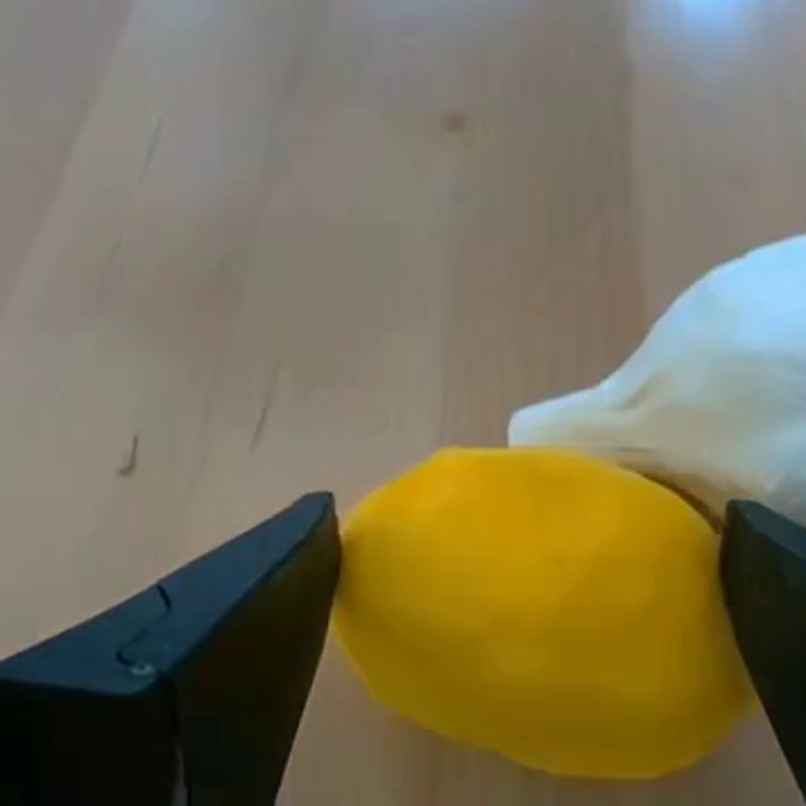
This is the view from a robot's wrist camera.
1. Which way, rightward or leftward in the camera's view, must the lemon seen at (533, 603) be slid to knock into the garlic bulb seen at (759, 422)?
rightward
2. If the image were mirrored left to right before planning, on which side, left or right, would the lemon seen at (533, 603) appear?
left
